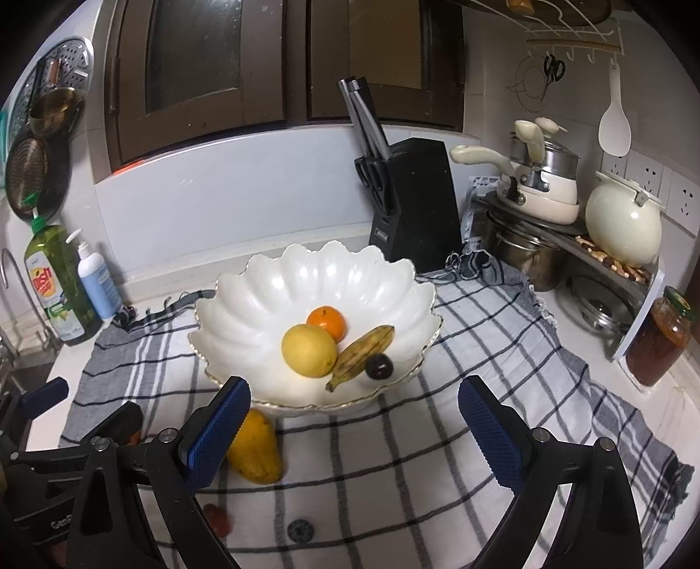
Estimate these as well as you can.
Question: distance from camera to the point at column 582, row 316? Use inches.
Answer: 14.5 inches

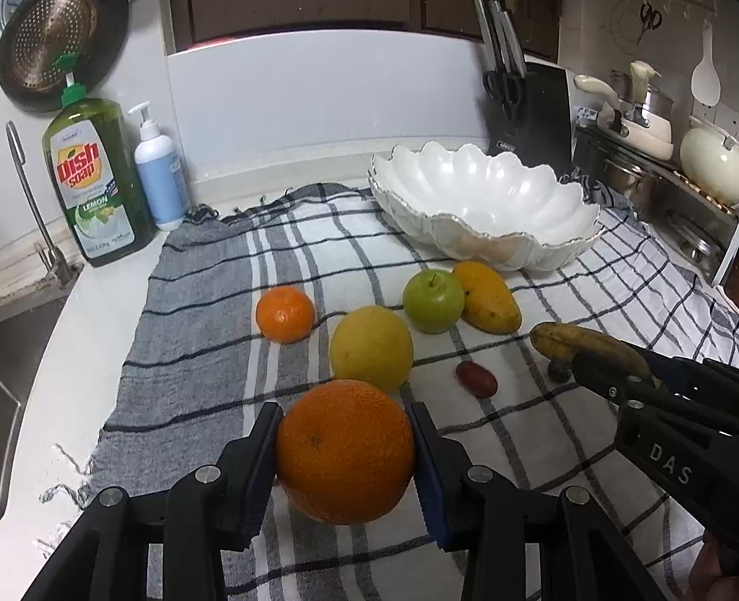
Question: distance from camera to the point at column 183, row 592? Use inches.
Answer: 1.3 inches

